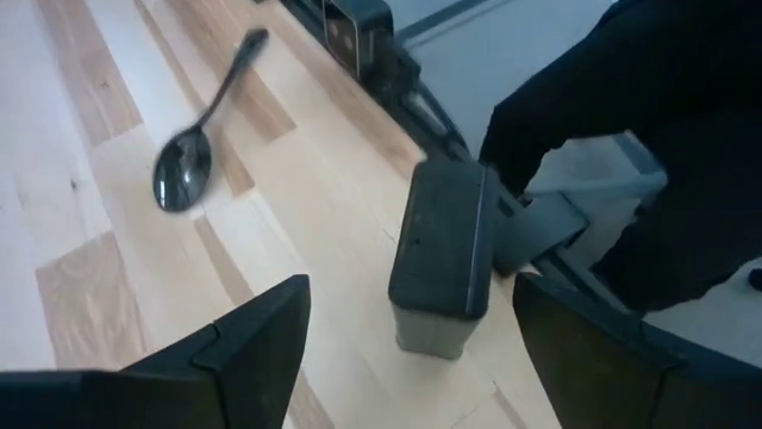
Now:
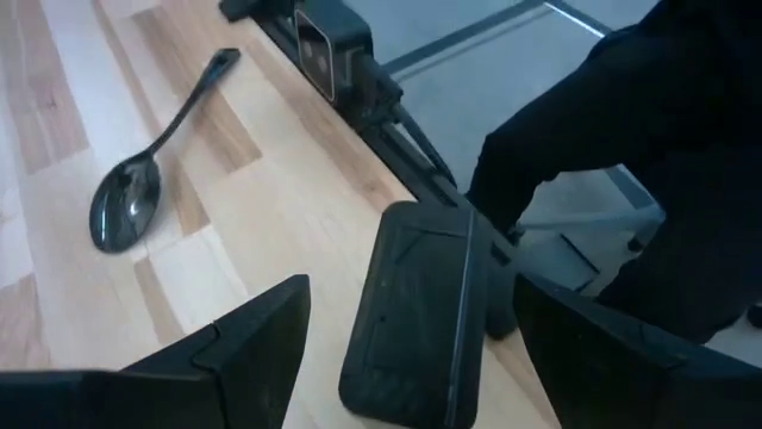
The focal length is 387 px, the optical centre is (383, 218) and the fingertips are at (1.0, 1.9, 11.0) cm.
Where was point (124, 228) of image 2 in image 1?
[183, 191]
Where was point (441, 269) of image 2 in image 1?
[460, 209]
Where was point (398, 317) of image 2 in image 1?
[429, 241]
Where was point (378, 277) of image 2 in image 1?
[413, 212]
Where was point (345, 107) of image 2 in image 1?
[368, 80]
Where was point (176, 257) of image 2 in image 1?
[230, 216]
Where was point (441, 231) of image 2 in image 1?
[459, 182]
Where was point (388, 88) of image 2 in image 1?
[408, 66]
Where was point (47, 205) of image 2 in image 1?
[113, 172]
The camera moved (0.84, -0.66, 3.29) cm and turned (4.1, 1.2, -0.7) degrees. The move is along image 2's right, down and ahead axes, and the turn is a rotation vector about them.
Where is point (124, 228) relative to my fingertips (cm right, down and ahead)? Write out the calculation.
Same point in image 1: (183, 191)
Lens distortion: small
Without the rotation = (183, 191) rotated by (-4.1, -1.2, 0.7) degrees = (173, 216)
Disparity in x = 173 - 124 = 49 px
Pixels from centre = 173 - 383 = -210 px
Depth = (focal length * move right - pixels from centre * move ahead) / disparity = (387 * 0.84 - (-210) * 3.29) / 49 = (325.08 - (-690.9)) / 49 = 1015.98 / 49 = 20.7 cm
Right of the camera ≈ -14.0 cm
Down from the camera ≈ 0.5 cm
From the fingertips = (right, down, depth) - fingertips = (-14.0, 0.5, 20.7) - (1.0, 1.9, 11.0) = (-15.0, -1.4, 9.7) cm
Would closing now pinch that exact spot? no
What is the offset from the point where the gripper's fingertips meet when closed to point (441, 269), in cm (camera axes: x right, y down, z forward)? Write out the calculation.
Same point in image 1: (460, 209)
Lens distortion: small
Without the rotation = (460, 209) rotated by (-4.1, -1.2, 0.7) degrees = (452, 238)
Disparity in y = 238 - 269 = -31 px
Pixels from centre = 238 - 218 = 20 px
Depth = (focal length * move down - pixels from centre * move ahead) / disparity = (387 * (-0.66) - 20 * 3.29) / (-31) = (-255.42 - 65.8) / (-31) = -321.22 / (-31) = 10.4 cm
Right of the camera = (x - centre x) * depth / focal length = (441 - 383) * 10.4 / 387 = 1.6 cm
Down from the camera = (y - centre y) * depth / focal length = (269 - 218) * 10.4 / 387 = 1.4 cm
From the fingertips = (right, down, depth) - fingertips = (1.6, 1.4, 10.4) - (1.0, 1.9, 11.0) = (0.6, -0.5, -0.6) cm
Would closing now pinch that exact spot? yes
